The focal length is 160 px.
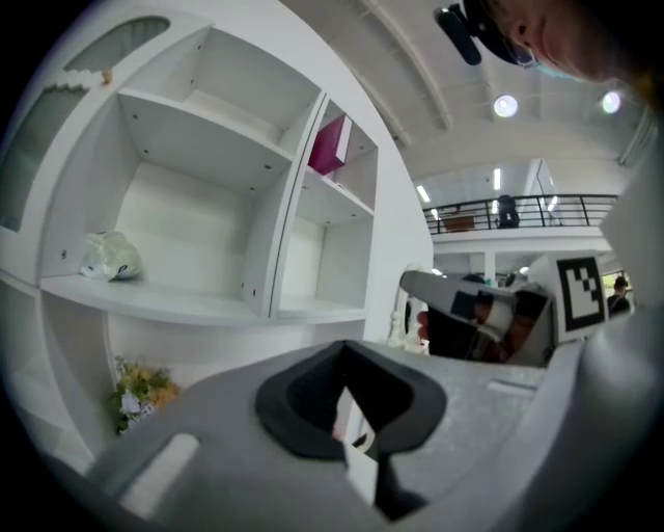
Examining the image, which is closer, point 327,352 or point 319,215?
point 327,352

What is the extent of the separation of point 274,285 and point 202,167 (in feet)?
1.21

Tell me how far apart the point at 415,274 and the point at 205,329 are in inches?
20.86

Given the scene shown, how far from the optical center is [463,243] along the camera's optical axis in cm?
300.1

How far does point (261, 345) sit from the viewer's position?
0.47m

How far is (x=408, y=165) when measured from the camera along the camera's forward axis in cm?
404.6

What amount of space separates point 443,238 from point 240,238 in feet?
13.18

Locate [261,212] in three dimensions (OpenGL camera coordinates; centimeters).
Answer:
(-20.1, 13.6, -38.3)

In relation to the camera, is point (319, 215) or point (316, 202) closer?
point (316, 202)

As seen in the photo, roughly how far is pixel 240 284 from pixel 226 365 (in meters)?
0.27

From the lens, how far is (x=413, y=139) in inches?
143.74

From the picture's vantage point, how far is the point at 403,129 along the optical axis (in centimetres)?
340.3

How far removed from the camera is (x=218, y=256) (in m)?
0.39

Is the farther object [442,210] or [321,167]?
[442,210]

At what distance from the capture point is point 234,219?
42.0 cm

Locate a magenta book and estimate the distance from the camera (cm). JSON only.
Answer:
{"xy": [330, 144], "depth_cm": 30.4}

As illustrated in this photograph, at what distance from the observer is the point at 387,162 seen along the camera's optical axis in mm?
1087

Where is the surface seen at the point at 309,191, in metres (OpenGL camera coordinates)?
(-0.074, 0.193, -0.396)
